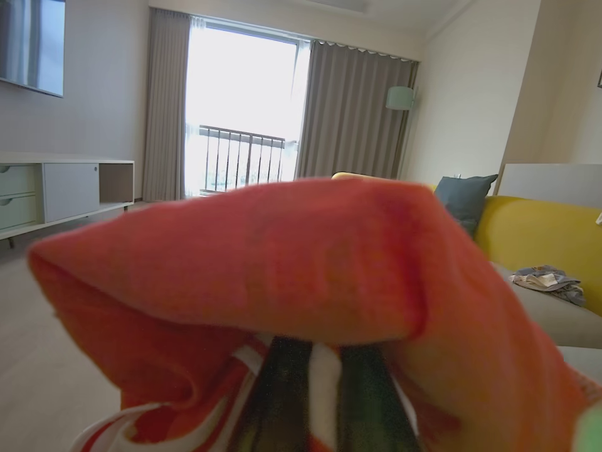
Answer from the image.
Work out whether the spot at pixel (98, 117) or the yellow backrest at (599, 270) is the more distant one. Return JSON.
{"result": "spot at pixel (98, 117)"}

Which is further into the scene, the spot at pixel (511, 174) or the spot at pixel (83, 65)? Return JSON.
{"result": "spot at pixel (83, 65)"}

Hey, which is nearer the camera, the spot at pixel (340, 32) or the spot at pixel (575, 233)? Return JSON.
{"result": "spot at pixel (575, 233)"}

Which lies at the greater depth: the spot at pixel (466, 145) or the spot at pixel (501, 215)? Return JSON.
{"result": "spot at pixel (466, 145)"}

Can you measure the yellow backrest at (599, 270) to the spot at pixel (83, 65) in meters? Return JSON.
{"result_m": 2.95}

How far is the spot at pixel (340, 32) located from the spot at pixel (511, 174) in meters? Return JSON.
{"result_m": 2.33}

